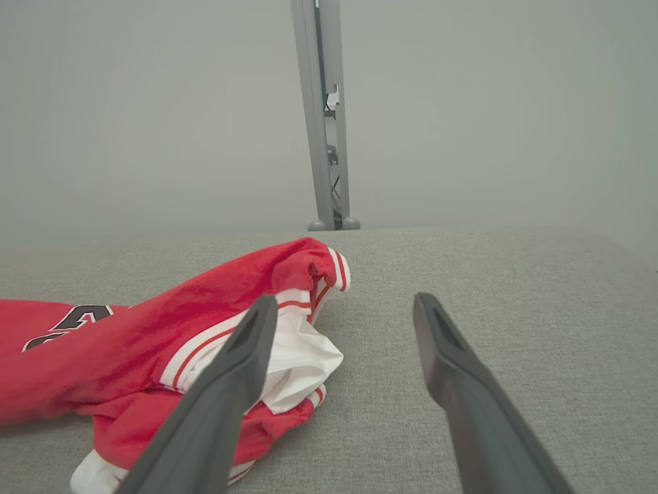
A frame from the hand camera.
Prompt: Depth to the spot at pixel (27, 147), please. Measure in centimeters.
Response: 69 centimeters

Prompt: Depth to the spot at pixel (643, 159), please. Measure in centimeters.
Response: 63 centimeters

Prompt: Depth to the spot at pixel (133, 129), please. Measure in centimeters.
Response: 67 centimeters

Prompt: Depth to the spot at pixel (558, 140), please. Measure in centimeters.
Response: 63 centimeters

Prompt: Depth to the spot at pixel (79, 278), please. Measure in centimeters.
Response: 39 centimeters

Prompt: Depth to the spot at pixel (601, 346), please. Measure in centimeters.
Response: 25 centimeters

